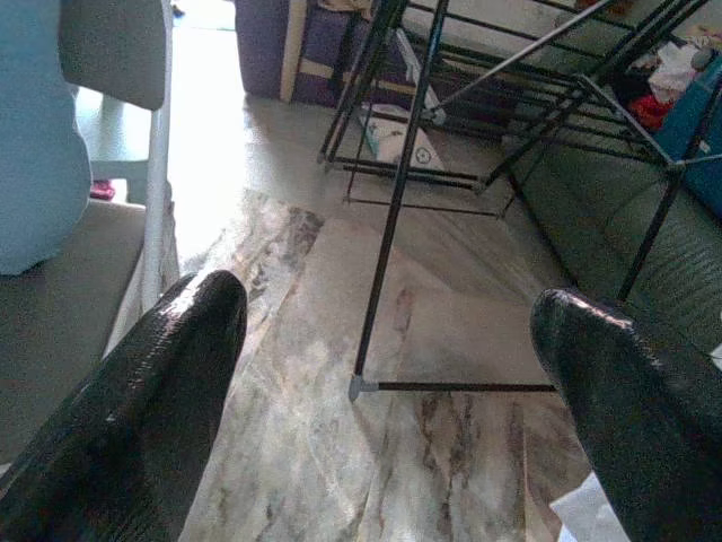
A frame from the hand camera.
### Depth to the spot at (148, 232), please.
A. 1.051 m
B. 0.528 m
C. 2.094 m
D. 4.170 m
B. 0.528 m

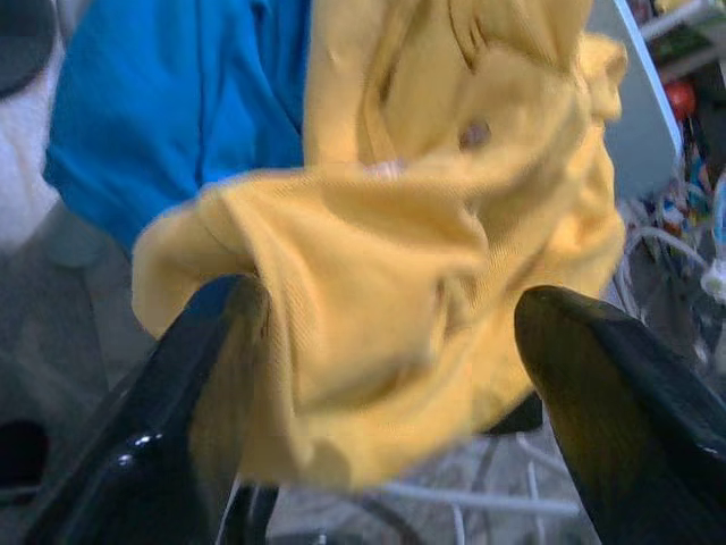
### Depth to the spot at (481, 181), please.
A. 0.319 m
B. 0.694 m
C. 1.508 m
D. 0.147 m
D. 0.147 m

